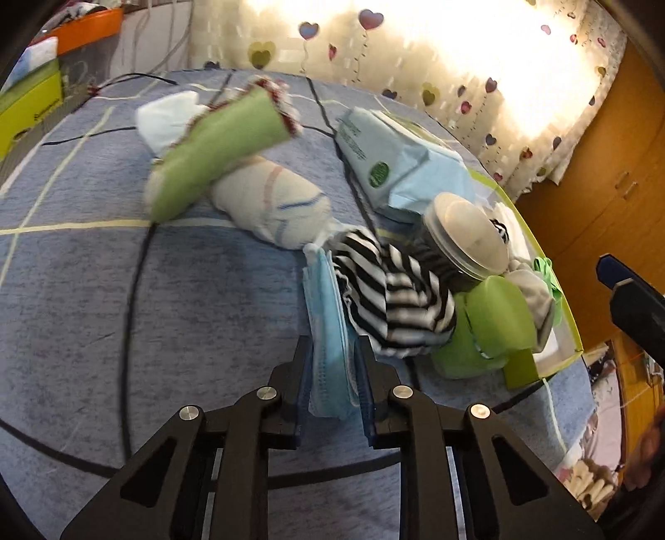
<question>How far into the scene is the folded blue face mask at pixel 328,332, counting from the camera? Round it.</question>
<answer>Approx. 12 centimetres.</answer>
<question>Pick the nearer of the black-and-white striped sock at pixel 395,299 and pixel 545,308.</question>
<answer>The black-and-white striped sock at pixel 395,299.</answer>
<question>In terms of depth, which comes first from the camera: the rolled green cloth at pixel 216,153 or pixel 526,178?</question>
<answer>The rolled green cloth at pixel 216,153.</answer>
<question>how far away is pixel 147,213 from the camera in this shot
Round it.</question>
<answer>Approx. 14 centimetres.</answer>
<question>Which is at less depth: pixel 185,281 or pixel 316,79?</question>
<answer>Pixel 185,281.</answer>
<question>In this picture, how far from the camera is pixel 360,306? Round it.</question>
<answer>Approx. 13 centimetres.</answer>
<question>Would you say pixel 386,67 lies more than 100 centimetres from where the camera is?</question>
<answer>Nope.</answer>
